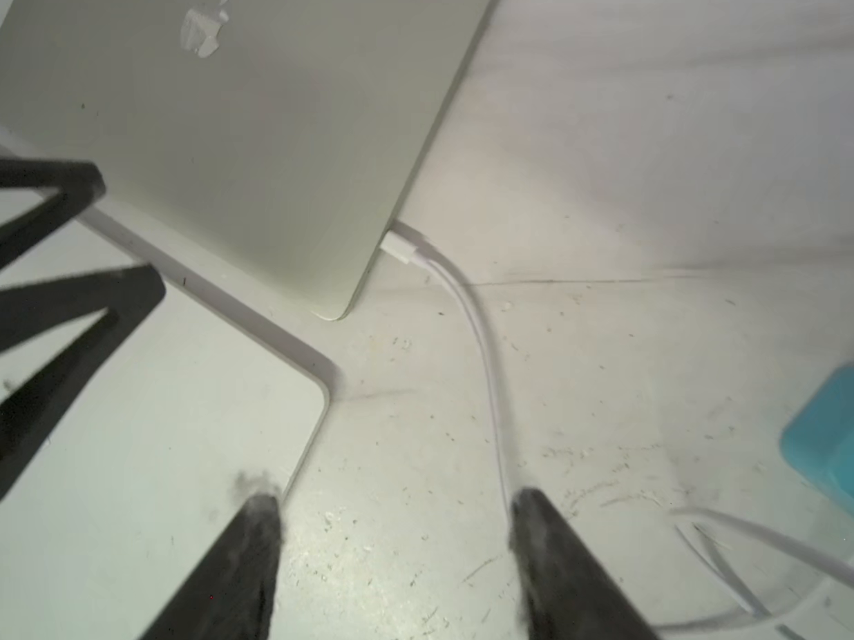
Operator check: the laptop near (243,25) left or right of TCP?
left
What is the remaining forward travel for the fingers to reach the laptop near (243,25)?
236 millimeters
